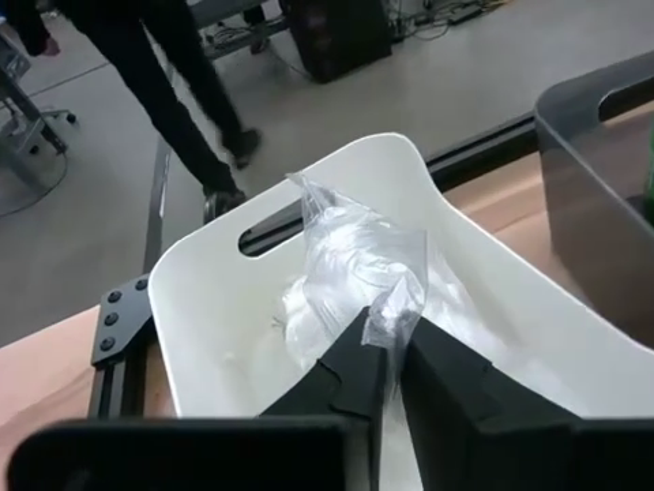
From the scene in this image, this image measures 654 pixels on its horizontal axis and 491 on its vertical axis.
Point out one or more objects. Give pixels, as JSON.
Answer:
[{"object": "white tray", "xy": [496, 295]}, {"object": "clear-white packet", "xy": [345, 270]}]

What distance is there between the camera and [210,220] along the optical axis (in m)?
0.293

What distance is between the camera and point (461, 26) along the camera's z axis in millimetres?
2458

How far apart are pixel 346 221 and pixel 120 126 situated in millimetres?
3372

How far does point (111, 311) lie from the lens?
11.23 inches

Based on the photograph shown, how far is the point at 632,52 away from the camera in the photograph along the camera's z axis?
1.770 m

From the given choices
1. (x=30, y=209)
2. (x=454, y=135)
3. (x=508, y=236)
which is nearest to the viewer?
(x=508, y=236)

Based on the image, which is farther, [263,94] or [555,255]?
[263,94]

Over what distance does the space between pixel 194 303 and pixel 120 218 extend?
7.280 ft

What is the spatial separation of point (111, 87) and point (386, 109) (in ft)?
8.951

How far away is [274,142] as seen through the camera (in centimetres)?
223.9

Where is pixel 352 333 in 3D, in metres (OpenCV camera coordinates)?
(0.005, 0.018, 0.090)

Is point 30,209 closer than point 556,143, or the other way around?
point 556,143

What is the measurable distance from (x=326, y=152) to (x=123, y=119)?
74.02 inches

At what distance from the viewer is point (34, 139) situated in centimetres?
301.0

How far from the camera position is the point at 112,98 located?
354.6cm

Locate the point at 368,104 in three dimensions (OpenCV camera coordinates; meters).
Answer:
(0.210, -0.702, 2.194)

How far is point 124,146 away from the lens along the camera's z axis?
2827 millimetres
